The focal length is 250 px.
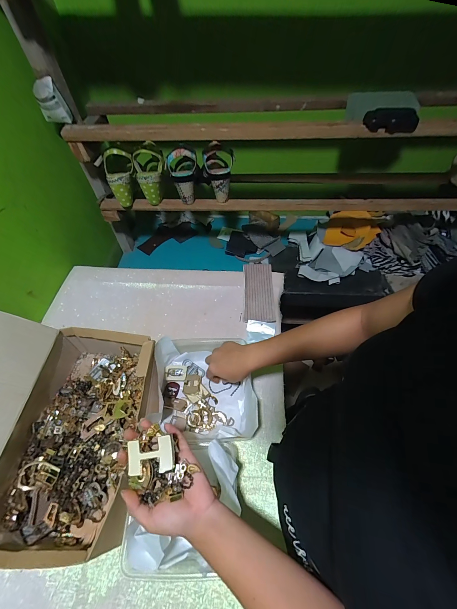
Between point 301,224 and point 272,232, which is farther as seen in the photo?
point 301,224

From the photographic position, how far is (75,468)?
1.420 ft

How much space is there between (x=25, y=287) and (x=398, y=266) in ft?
3.65

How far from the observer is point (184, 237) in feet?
3.47

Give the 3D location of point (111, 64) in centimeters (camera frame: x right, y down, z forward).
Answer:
(-36.9, -75.7, 80.3)

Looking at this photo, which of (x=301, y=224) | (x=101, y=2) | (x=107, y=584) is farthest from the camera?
(x=301, y=224)

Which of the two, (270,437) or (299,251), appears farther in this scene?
(299,251)

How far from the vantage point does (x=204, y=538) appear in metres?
0.29

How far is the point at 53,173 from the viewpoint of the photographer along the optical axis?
0.70m

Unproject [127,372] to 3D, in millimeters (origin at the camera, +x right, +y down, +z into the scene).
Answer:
(-214, 145, 541)

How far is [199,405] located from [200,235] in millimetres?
720

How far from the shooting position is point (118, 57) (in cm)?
80.2

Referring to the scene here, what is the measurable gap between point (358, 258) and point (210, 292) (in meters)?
0.56

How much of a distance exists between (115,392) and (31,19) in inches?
30.85

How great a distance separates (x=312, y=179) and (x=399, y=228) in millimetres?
338

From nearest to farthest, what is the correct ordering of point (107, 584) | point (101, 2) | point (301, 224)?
point (107, 584)
point (101, 2)
point (301, 224)

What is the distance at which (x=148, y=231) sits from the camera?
3.507 feet

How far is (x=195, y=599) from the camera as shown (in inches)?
14.67

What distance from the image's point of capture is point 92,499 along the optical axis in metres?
0.41

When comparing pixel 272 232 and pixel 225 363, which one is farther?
pixel 272 232

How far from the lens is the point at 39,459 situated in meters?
0.44

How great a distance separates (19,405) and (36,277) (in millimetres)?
326

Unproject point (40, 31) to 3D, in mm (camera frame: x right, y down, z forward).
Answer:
(-401, -582, 543)
